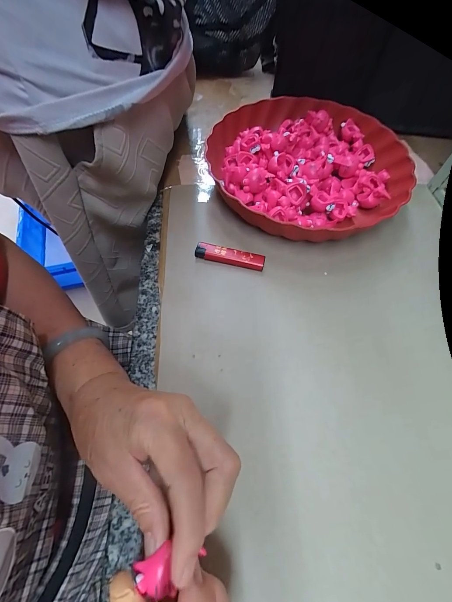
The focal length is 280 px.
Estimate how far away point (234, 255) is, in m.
0.299
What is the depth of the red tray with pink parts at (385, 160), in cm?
35.5
